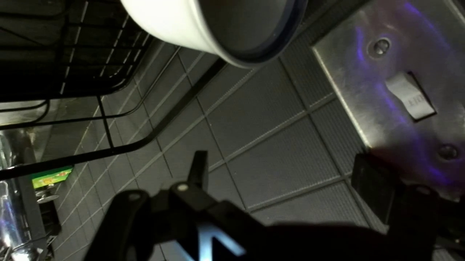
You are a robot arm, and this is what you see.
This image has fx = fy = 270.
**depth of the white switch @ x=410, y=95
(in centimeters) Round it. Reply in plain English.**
In camera coordinates, the white switch @ x=410, y=95 has a depth of 13 cm.

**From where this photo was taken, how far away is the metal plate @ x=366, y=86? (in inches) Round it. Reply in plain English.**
The range from the camera to the metal plate @ x=366, y=86 is 6 in.

